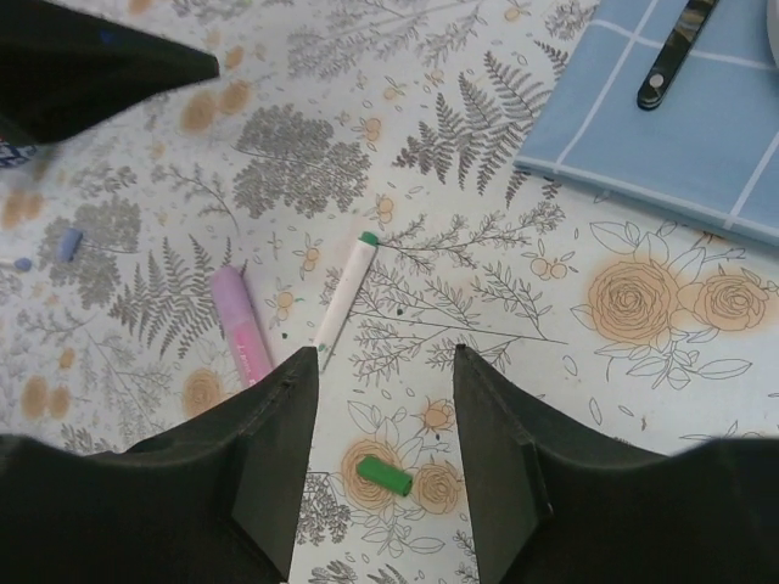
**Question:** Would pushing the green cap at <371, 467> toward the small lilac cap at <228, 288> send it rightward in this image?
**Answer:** no

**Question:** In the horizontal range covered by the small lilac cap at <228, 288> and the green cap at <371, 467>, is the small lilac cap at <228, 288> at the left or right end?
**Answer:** left

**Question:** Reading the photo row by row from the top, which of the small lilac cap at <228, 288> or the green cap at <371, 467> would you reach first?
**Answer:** the small lilac cap

